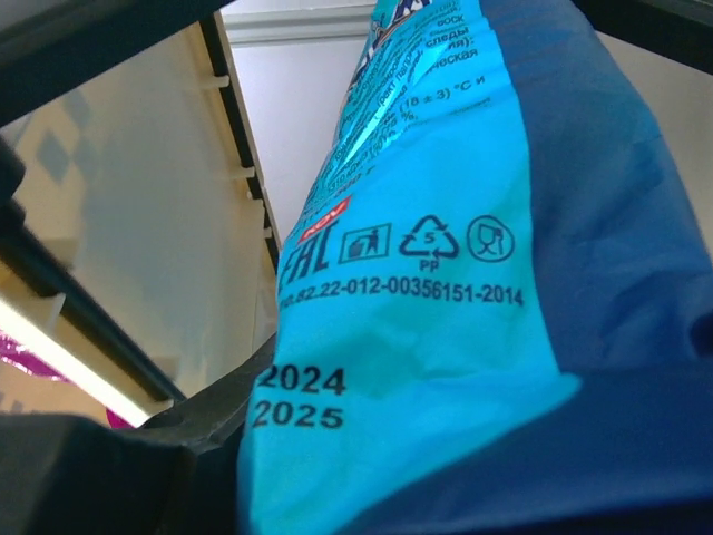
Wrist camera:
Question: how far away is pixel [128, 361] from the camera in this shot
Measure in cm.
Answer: Estimated at 16.2 centimetres.

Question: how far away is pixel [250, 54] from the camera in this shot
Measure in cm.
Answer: Estimated at 61.5 centimetres.

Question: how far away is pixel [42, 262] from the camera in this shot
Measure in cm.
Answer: Estimated at 12.3 centimetres.

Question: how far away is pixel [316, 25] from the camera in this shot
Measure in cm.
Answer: Estimated at 60.2 centimetres.

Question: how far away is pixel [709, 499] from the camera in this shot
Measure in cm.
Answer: Estimated at 3.0 centimetres.

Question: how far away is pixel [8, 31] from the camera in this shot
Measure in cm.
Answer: Estimated at 8.6 centimetres.

